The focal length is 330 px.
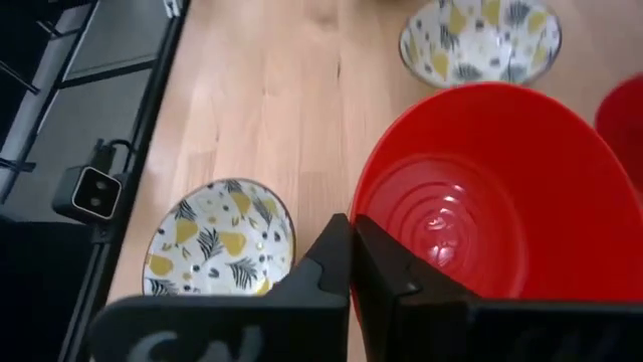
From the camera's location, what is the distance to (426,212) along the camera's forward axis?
15.3 centimetres

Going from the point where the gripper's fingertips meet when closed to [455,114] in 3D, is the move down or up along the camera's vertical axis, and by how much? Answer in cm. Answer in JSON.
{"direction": "up", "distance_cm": 4.7}

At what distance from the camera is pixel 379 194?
14.7cm

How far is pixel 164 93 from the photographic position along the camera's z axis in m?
0.43

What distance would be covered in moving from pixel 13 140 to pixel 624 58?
174.7cm

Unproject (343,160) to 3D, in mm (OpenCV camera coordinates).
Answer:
(20, -21, 320)

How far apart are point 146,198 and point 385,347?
0.35m

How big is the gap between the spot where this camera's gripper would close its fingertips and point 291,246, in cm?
13.3

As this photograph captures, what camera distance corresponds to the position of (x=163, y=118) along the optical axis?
410 mm

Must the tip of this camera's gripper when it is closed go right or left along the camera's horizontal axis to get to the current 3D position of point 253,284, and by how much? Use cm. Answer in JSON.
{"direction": "left", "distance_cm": 6.7}

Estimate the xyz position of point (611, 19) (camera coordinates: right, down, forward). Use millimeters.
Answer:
(292, -164, 326)

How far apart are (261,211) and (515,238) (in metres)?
0.18

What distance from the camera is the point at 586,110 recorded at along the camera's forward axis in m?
0.28

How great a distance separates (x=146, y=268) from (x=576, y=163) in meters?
0.28

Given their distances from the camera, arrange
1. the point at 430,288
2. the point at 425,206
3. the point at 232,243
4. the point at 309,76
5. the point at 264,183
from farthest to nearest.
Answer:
the point at 309,76, the point at 264,183, the point at 232,243, the point at 425,206, the point at 430,288

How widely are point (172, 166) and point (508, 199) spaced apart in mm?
335

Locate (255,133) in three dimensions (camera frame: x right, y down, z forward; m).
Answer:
(-0.075, -0.055, 0.364)

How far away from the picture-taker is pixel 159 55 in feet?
1.52

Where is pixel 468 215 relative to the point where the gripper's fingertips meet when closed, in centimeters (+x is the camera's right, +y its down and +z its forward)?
(6.0, -0.2, 4.8)

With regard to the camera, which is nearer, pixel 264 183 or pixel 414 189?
pixel 414 189

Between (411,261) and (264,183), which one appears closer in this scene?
(411,261)

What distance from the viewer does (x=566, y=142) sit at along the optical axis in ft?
0.45

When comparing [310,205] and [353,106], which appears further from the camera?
[353,106]

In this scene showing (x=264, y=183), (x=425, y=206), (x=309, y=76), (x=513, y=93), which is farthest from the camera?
(x=309, y=76)

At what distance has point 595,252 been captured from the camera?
0.14 m

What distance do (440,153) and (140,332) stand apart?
0.14 meters

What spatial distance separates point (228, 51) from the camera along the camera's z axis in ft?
1.47
